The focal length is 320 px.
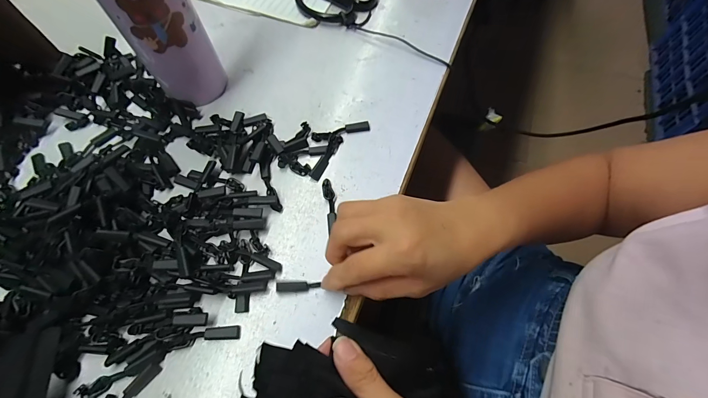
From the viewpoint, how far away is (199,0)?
39.5 cm

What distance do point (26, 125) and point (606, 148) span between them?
1694 mm

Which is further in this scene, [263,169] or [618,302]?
[263,169]

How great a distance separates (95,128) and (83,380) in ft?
0.754

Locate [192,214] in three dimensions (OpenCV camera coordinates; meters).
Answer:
(-0.140, 0.014, 0.273)

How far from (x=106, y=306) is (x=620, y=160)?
1.460ft

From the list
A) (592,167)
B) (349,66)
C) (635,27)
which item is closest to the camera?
(592,167)

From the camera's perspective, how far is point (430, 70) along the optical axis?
13.67 inches

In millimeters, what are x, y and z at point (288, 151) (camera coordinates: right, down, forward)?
(-62, -45, 301)

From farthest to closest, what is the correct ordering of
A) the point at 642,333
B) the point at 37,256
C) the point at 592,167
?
the point at 592,167
the point at 37,256
the point at 642,333

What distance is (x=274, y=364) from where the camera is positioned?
0.154 metres

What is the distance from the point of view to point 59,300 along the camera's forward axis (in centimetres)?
23.1

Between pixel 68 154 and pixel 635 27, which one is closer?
pixel 68 154

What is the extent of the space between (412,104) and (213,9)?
277 mm

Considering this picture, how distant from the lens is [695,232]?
17.5cm

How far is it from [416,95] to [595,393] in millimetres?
275

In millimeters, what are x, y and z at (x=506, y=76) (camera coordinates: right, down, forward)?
(897, -720, 1852)

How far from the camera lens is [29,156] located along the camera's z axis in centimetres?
30.1

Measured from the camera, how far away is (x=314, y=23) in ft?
1.231

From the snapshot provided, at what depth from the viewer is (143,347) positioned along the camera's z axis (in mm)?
227

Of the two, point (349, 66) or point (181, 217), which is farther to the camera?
point (349, 66)

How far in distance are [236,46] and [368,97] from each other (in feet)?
0.548

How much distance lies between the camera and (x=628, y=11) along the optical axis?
4.909 feet
